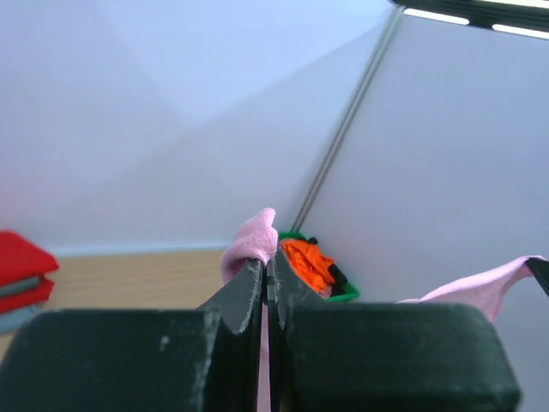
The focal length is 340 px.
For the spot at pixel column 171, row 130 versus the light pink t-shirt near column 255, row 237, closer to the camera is the light pink t-shirt near column 255, row 237.
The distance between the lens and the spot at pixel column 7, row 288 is 639 millimetres.
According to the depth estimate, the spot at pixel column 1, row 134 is 690 millimetres from the camera.
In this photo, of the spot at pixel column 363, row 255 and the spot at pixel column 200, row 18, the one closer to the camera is the spot at pixel column 200, row 18.
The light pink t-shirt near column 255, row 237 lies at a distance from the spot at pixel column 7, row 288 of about 721 millimetres.
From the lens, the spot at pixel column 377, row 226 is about 1121 millimetres away.
